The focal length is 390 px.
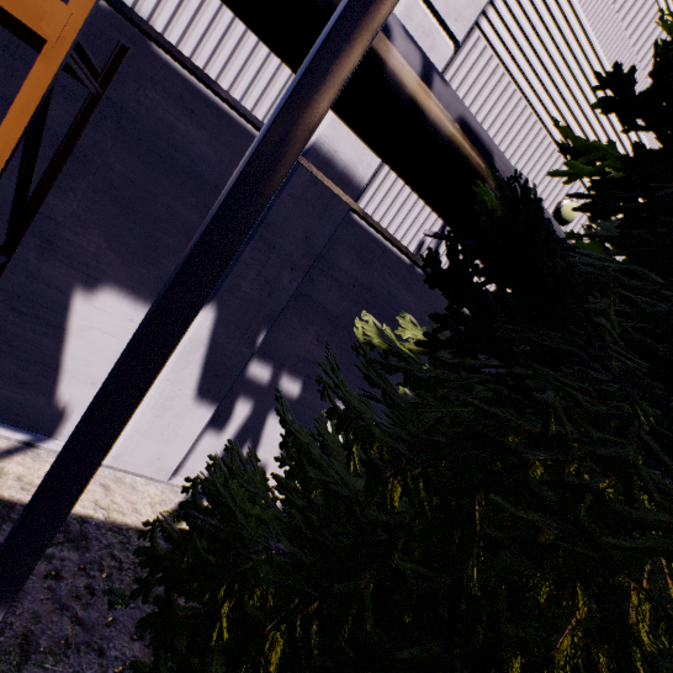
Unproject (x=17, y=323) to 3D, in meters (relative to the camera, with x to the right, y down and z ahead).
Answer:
(-3.89, -0.16, 4.71)

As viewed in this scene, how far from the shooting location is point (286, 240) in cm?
541

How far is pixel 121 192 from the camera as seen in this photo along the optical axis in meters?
4.65

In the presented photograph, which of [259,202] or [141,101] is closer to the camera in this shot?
[259,202]

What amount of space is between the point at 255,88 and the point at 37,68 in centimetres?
273

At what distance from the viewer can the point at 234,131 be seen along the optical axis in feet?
16.0

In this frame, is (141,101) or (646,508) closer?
(646,508)

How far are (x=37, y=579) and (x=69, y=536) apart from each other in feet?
1.97

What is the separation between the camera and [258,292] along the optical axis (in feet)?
18.1

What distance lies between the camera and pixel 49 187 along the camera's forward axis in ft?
14.0

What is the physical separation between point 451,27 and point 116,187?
4.79 m

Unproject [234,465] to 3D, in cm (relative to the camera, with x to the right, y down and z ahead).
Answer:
(-88, 110, 336)

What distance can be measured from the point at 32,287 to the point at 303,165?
143 inches

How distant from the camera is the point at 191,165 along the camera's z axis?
15.9ft

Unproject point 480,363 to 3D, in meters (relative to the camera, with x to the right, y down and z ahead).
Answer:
(1.15, 0.21, 3.21)

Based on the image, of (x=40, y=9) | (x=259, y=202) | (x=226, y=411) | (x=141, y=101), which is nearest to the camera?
(x=259, y=202)

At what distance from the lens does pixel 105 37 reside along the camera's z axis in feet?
13.5

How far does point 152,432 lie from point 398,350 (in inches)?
159

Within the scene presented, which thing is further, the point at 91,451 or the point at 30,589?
the point at 30,589

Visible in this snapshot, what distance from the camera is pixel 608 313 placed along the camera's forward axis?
7.19ft

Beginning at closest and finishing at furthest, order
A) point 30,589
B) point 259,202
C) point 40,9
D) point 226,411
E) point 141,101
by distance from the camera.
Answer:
point 259,202 < point 40,9 < point 30,589 < point 141,101 < point 226,411

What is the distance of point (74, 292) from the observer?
4.83 meters

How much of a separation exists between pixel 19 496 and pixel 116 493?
1134 millimetres
